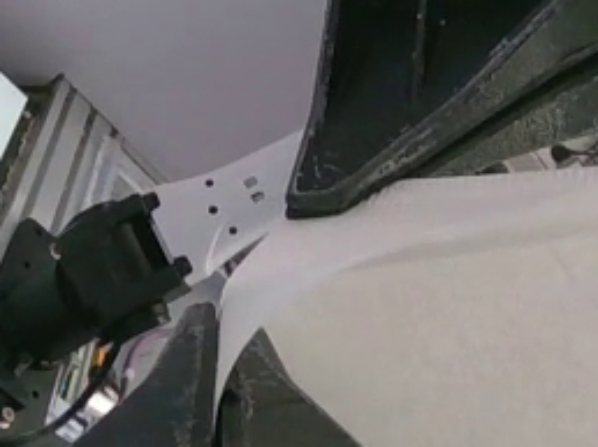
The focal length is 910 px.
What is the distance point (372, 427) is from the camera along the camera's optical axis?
139mm

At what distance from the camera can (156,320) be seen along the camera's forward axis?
0.579 m

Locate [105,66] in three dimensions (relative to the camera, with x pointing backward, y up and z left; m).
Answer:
(-0.867, 0.153, 0.189)

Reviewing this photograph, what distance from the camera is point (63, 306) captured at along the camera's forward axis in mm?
603

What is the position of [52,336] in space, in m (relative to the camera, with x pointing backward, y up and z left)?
(-0.612, -0.078, 0.170)

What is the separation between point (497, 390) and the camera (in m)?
0.144

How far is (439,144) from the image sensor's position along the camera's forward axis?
7.46 inches

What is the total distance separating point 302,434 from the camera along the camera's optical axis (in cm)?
9.1

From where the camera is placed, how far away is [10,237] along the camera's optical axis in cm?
69.2

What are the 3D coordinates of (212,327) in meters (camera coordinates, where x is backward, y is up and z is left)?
(-0.129, -0.015, 0.013)

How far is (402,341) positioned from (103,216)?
0.459 meters

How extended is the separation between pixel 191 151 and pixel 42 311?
35.6cm

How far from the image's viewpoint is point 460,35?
209 millimetres

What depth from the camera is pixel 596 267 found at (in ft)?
0.458
